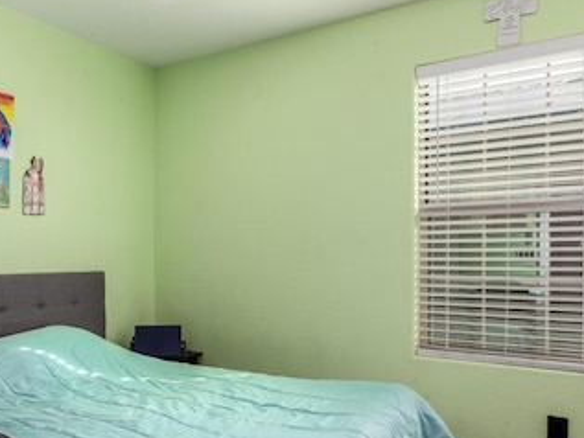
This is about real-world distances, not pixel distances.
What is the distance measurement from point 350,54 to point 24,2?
185 centimetres

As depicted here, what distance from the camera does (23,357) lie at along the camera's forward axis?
2.42 metres

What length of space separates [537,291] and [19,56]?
3.04 metres

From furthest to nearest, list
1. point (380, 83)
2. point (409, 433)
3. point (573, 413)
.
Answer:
point (380, 83) > point (573, 413) > point (409, 433)

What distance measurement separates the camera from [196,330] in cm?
376

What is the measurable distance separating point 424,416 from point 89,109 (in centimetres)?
264

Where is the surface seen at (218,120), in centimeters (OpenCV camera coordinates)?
(-52, -66, 377)

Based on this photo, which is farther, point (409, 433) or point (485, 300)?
point (485, 300)

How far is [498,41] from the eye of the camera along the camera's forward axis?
302 centimetres

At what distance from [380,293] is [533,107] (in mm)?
1225

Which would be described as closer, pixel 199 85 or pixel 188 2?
pixel 188 2

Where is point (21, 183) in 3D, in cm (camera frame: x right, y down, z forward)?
(-153, -20, 297)

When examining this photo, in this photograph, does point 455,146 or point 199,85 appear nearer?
point 455,146

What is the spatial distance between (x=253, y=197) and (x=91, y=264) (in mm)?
1135

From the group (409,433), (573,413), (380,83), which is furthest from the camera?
(380,83)

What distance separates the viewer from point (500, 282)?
302cm

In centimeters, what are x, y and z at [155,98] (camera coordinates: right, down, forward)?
(-102, -88, 403)

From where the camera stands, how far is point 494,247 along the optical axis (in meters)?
3.03

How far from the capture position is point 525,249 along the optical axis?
2.97m

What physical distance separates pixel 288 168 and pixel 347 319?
3.29ft

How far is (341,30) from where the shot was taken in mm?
3406

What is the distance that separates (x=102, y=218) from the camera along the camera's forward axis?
3.51 m

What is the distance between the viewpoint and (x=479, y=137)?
10.2ft
